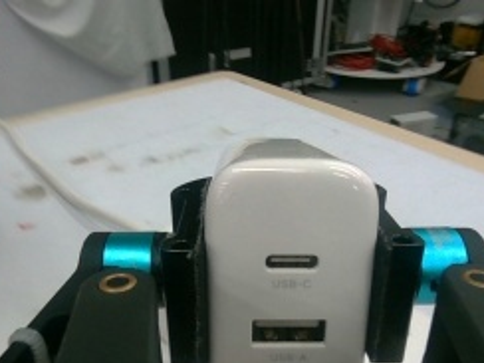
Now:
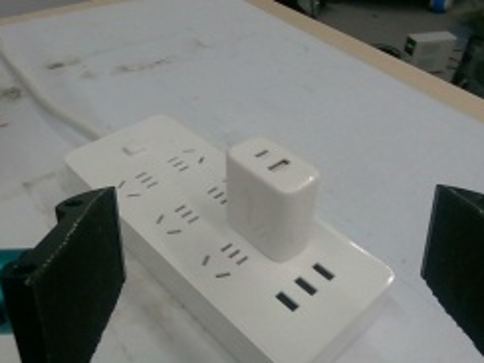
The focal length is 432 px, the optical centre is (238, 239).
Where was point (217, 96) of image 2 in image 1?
hidden
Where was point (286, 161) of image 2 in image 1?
moved
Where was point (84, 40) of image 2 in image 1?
[106, 134]
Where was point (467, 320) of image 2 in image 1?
on the gripper
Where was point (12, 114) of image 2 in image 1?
[37, 213]
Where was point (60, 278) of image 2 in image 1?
on the gripper
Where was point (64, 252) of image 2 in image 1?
on the gripper
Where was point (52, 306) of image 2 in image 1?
on the gripper
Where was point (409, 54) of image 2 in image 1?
hidden
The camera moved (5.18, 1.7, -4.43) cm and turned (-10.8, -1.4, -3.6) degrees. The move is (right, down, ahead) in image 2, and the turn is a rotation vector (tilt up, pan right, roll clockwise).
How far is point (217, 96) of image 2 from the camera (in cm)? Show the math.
Same point in image 1: hidden, so can't triangulate
Estimated depth ≈ 40.8 cm
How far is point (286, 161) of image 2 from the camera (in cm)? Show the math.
Same point in image 1: it moved, so can't triangulate
Estimated depth ≈ 20.8 cm
